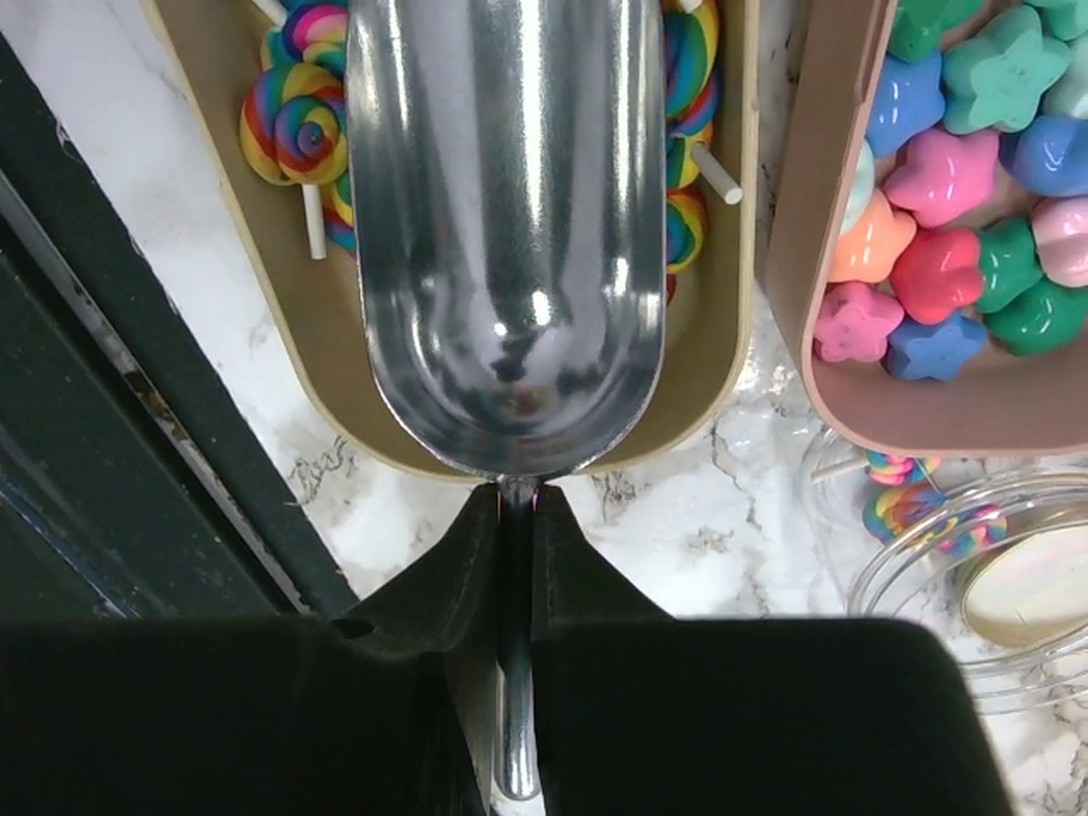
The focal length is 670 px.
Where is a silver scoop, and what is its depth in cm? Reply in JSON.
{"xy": [507, 118], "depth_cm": 10.8}
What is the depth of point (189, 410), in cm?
22.3
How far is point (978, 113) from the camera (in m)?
0.139
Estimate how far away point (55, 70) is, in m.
0.155
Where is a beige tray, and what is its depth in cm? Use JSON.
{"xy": [209, 34], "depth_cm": 12.7}
